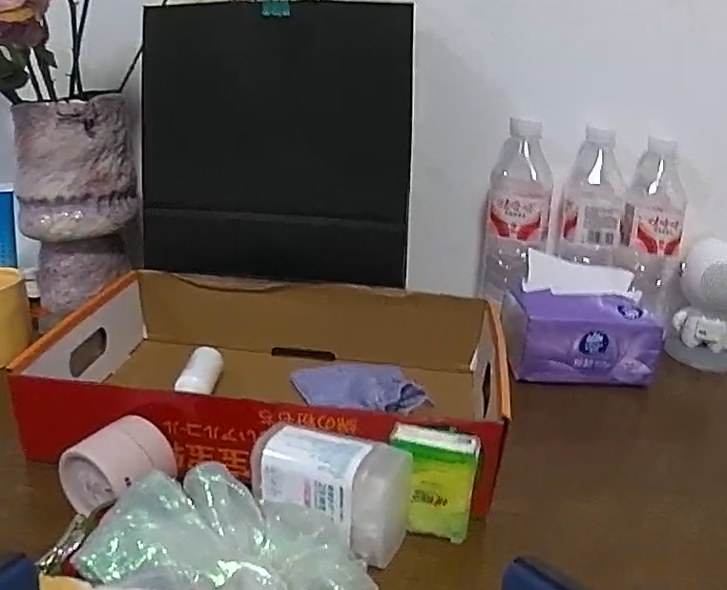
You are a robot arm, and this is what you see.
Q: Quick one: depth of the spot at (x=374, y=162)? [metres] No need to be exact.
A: Its depth is about 0.63 m.
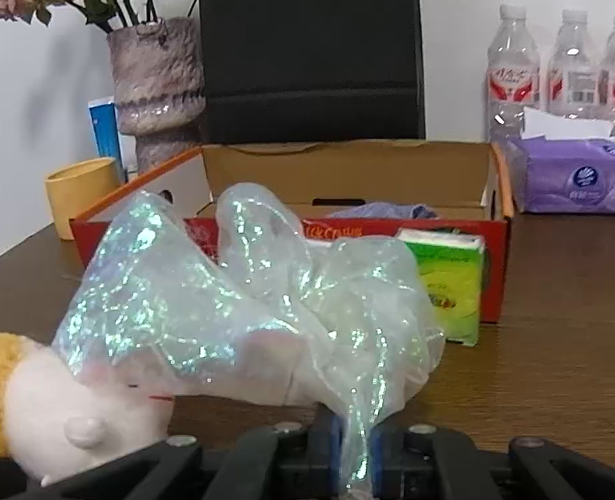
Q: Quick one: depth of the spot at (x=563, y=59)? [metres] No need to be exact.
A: Its depth is about 0.51 m.
